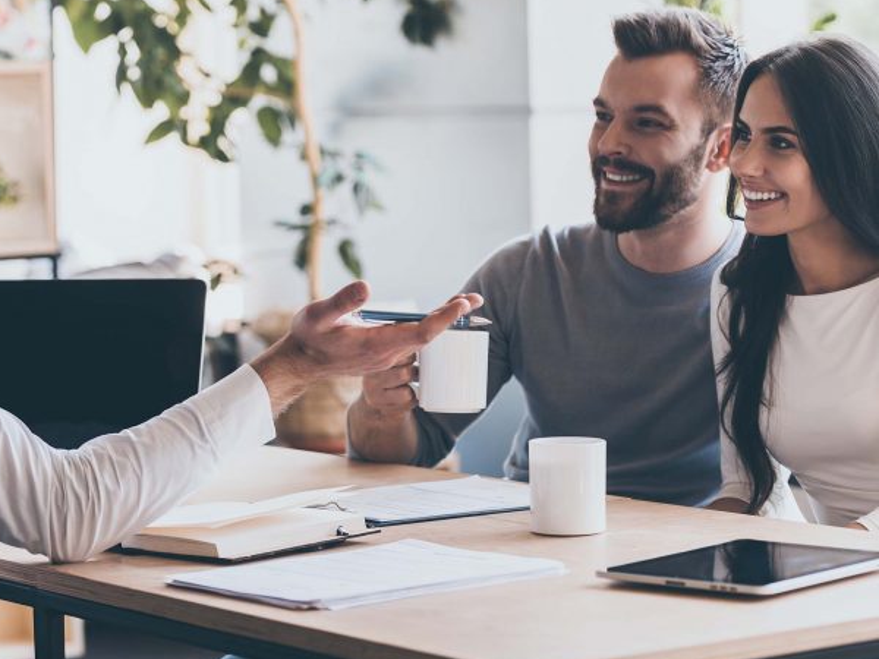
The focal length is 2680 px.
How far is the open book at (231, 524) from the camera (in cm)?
289.3
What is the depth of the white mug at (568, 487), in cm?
295.4
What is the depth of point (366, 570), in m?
2.59
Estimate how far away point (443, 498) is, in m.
3.34
